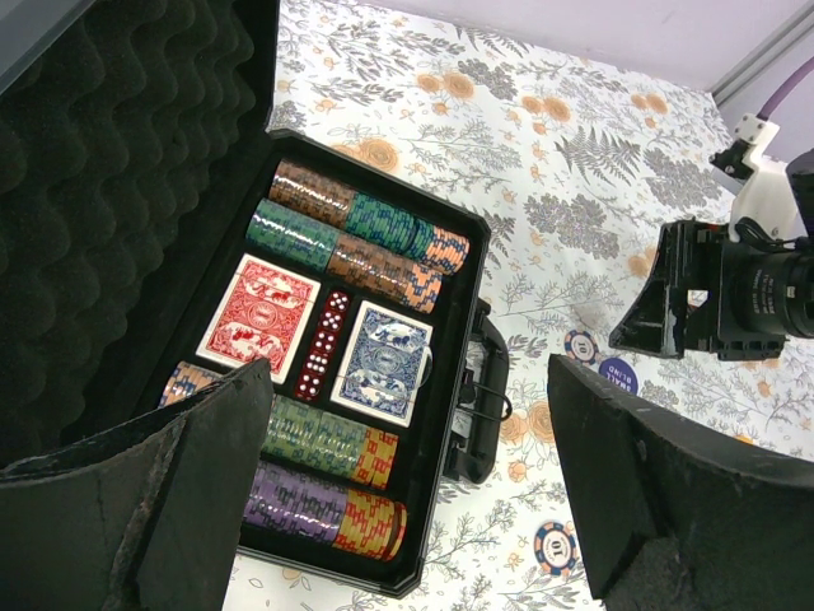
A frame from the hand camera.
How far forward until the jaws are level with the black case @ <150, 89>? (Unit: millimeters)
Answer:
I'd say 160 mm.
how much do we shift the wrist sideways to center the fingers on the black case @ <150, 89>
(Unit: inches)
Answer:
Estimate: 5.1 in left.
